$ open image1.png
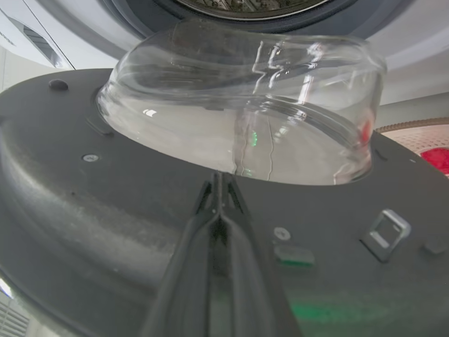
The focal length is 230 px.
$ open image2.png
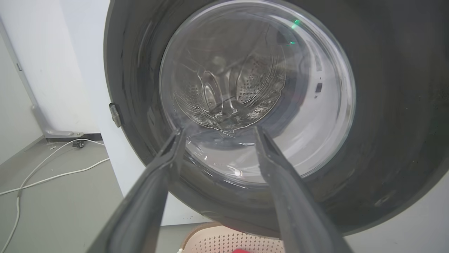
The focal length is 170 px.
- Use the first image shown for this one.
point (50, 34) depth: 30.4 cm
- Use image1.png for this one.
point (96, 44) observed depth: 33.9 cm
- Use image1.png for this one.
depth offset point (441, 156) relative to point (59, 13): 16.9 cm
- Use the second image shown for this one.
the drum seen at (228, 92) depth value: 41.8 cm
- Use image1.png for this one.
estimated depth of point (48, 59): 36.1 cm
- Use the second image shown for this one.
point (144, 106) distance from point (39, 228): 67.8 cm
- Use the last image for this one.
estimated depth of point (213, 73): 39.4 cm
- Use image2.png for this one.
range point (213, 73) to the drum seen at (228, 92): 5.7 cm
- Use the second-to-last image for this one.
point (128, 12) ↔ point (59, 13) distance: 8.2 cm
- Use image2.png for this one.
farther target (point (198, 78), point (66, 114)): Point (66, 114)
